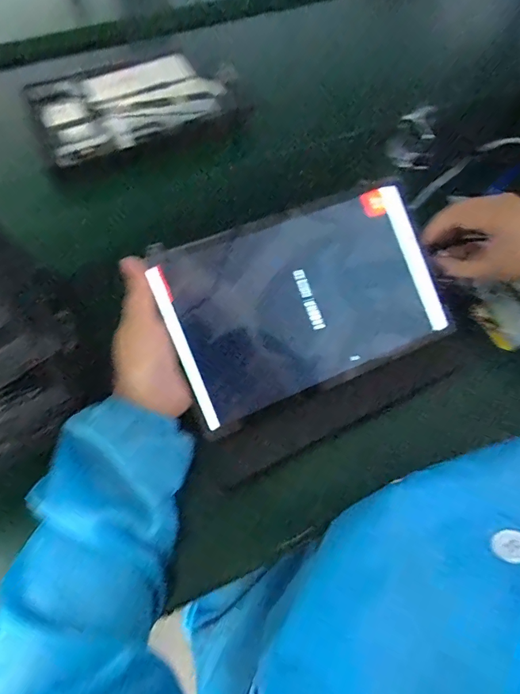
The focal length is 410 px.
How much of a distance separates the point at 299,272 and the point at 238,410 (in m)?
0.125

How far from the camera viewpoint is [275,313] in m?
0.339

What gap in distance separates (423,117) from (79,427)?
46.8cm

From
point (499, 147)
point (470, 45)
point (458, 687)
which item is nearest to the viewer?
point (458, 687)

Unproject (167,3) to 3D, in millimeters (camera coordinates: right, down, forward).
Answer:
(-237, -876, 1043)

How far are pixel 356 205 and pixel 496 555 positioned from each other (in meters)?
0.272

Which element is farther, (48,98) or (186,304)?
(48,98)

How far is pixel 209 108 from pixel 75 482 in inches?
16.68

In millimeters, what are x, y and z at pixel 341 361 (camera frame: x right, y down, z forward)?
(70, 12, 348)

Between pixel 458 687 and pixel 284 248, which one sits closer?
pixel 458 687

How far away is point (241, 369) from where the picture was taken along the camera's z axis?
33.6 centimetres

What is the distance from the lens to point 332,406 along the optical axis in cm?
35.3

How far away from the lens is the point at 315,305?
0.343 m

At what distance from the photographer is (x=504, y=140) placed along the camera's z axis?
1.533 feet

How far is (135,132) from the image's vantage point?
0.472 meters

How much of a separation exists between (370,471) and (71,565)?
238 mm

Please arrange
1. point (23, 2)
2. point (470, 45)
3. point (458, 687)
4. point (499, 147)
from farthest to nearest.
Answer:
point (23, 2)
point (499, 147)
point (470, 45)
point (458, 687)

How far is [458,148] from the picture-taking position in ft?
1.616

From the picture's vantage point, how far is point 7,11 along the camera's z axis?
106.1 cm

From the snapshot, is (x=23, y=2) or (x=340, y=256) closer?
(x=340, y=256)

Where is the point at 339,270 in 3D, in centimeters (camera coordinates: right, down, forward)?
(6.8, -6.5, 34.7)

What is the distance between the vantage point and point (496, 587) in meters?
0.203
